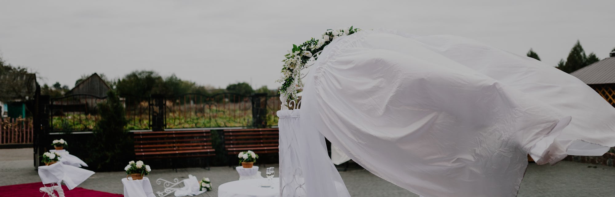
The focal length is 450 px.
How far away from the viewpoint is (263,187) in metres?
5.62

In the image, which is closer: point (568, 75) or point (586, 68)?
point (568, 75)

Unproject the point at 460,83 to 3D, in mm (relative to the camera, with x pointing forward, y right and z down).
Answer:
(2850, 963, -92)

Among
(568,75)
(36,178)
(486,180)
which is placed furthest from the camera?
(36,178)

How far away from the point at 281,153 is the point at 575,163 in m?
10.6

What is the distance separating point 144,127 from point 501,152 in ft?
38.7

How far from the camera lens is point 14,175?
1064cm

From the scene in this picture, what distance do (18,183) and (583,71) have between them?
1493cm

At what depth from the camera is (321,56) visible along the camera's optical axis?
4.07 m

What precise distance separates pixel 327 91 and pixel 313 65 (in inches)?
15.3

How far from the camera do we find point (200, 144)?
1200cm

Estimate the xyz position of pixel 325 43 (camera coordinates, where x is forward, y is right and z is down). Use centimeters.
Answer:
(453, 18, -55)

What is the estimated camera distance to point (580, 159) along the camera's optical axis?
39.6ft

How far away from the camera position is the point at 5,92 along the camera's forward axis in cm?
2677

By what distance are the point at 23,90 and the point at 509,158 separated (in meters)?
30.6

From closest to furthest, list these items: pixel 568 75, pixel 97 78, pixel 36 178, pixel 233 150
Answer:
pixel 568 75 < pixel 36 178 < pixel 233 150 < pixel 97 78

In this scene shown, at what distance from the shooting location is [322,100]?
370 centimetres

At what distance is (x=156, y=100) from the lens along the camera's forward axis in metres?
12.4

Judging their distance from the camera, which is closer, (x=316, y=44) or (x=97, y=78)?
(x=316, y=44)

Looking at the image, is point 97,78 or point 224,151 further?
point 97,78

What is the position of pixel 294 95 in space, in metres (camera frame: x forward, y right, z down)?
(4.83, -0.14, -0.03)

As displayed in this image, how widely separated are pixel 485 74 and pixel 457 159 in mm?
709

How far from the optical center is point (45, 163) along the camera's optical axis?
25.5 ft
